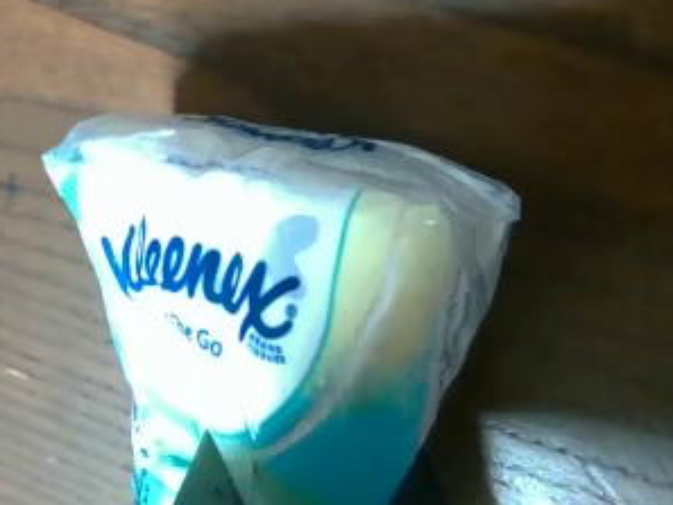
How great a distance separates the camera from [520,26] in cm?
8.6

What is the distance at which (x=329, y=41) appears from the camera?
0.09 metres

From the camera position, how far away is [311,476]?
7.3 cm

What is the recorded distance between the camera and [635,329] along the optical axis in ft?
0.30

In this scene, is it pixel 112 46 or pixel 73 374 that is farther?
pixel 73 374

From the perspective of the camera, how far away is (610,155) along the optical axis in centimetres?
8.7

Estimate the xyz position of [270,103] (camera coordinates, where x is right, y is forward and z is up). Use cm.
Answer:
(-0.9, 9.9, 2.1)

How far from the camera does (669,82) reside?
82mm

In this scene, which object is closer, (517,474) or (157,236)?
(157,236)

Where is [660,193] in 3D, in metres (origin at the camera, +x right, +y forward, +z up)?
(0.037, 0.086, 0.007)

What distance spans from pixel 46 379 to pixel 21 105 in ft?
0.16

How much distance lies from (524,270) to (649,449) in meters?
0.03

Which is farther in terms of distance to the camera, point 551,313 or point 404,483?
point 551,313

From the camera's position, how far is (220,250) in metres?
0.07

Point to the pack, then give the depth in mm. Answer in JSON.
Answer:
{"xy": [275, 293], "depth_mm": 71}

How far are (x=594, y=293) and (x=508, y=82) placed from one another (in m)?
0.03

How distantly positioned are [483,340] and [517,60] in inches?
1.44

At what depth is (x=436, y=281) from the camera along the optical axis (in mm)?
69
